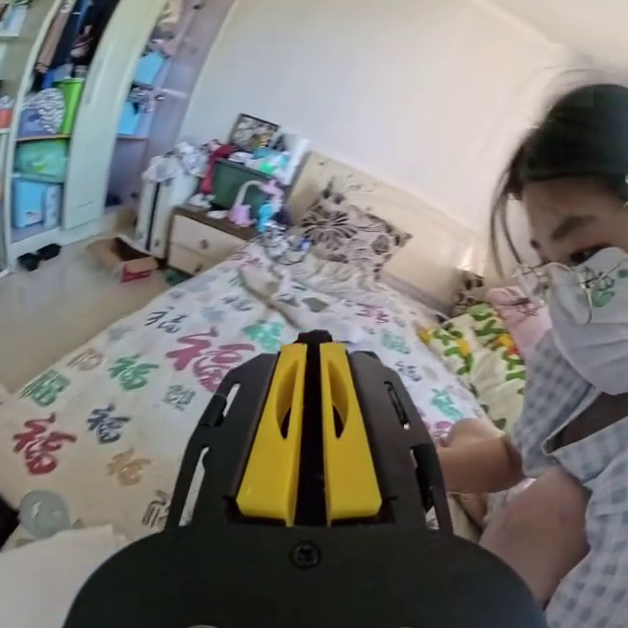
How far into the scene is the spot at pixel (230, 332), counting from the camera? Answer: 802 millimetres
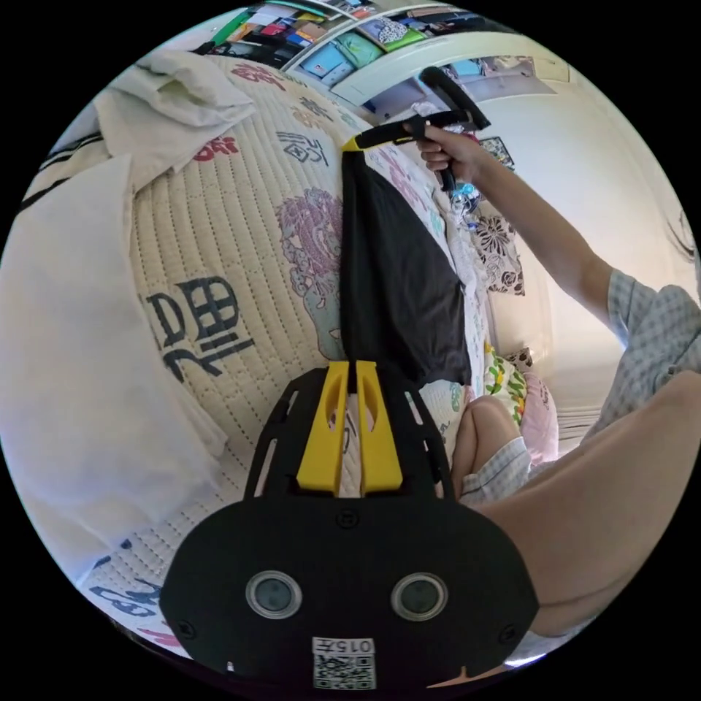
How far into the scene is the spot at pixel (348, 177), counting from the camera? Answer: 206 millimetres
